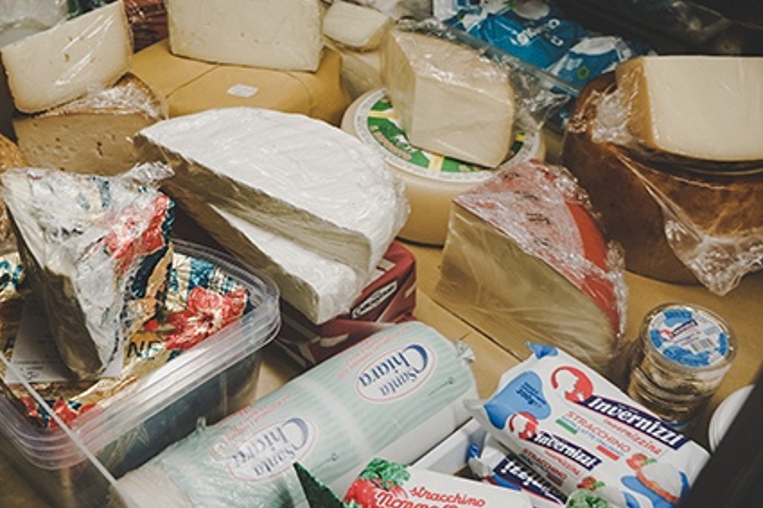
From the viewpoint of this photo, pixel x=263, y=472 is 883 millimetres away.
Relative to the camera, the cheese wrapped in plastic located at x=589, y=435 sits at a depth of 896 millimetres.
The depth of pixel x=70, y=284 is 821 millimetres.
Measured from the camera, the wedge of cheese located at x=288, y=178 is 1014 millimetres away.
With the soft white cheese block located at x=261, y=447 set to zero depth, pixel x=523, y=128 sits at 272 millimetres.
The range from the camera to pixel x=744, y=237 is 1030 millimetres.
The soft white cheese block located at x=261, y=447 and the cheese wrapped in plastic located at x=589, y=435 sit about 227 millimetres from each other.
